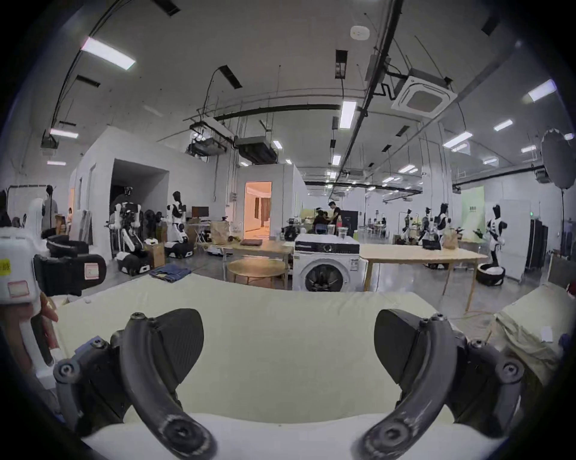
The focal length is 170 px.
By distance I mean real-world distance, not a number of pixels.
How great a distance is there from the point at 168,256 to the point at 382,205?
8491 mm

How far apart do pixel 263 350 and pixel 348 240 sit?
4.101ft

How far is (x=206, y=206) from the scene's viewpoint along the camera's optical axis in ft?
19.081

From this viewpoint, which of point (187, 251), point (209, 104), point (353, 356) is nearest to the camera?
point (353, 356)

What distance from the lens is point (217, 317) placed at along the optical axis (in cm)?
70.4

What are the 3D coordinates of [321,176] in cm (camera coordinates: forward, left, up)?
(896.5, -183.6, 294.5)

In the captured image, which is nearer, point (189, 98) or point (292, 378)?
point (292, 378)

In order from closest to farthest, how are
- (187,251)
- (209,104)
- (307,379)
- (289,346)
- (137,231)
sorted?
(307,379) → (289,346) → (137,231) → (187,251) → (209,104)

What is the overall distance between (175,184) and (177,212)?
1726mm

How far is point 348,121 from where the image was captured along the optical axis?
337.9 centimetres

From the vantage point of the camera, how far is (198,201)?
5.461 m

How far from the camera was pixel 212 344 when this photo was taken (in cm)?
51.6

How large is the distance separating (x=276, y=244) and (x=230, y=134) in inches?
159.70

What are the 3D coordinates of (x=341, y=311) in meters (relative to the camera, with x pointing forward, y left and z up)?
(0.811, -0.283, -0.429)

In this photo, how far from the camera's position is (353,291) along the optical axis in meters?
1.435

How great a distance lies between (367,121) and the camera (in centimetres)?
555.3

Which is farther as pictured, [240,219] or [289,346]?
[240,219]

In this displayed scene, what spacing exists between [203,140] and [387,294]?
244.33 inches

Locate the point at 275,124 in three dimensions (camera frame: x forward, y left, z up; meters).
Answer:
(6.495, 0.529, 4.596)

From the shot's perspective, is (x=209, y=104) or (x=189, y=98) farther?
(x=209, y=104)

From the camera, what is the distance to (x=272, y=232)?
656.7cm

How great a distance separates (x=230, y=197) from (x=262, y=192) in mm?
1351

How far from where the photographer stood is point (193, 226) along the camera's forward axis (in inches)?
172.56
